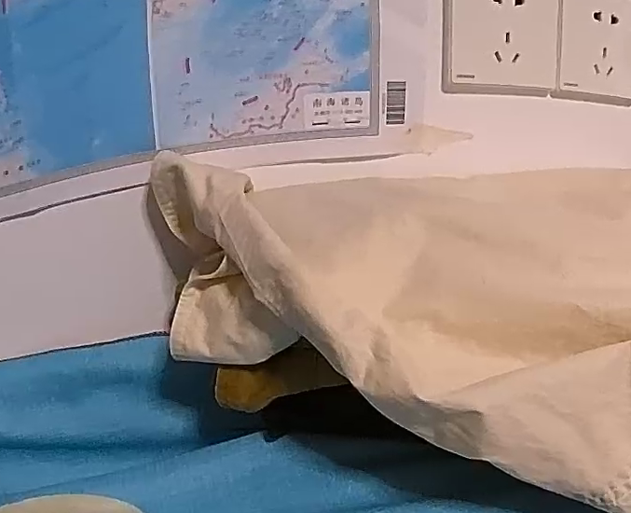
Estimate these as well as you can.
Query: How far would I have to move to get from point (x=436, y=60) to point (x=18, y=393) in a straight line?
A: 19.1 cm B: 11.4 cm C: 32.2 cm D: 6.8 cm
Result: C
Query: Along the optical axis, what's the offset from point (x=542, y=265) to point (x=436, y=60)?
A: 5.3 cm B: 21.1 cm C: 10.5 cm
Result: C
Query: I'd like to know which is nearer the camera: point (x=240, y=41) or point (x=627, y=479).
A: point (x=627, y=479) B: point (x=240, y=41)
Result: A
